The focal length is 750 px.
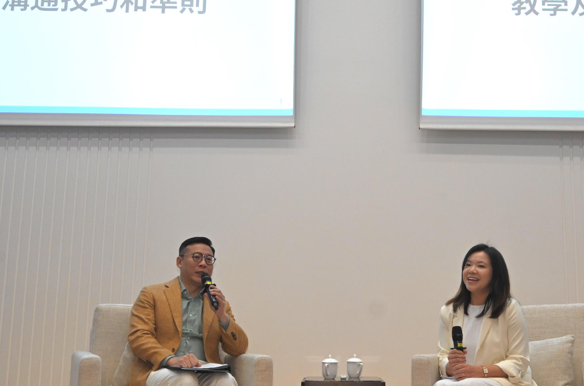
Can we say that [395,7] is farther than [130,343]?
Yes

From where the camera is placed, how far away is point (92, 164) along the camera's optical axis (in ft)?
12.4

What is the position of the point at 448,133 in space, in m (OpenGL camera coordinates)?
(0.78, 0.30, -3.67)

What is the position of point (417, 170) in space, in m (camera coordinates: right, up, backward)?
(0.63, 0.11, -3.66)

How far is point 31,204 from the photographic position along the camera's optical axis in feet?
12.3

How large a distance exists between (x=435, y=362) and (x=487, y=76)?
1512 millimetres

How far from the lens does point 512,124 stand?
3564mm

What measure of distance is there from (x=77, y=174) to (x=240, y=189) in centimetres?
80

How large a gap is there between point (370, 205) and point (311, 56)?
818mm

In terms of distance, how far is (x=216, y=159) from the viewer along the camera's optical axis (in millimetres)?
3732

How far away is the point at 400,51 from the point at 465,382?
1.81 meters

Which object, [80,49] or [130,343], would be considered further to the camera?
[80,49]

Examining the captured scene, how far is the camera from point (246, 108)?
369cm

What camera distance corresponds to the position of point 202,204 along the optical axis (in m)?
3.71

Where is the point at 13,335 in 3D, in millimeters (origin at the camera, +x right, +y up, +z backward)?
(-1311, -676, -3673)

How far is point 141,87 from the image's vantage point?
3714 millimetres

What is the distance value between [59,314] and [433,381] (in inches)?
73.7

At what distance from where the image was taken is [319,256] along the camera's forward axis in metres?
3.63

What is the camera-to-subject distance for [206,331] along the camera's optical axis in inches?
116

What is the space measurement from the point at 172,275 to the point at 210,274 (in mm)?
685
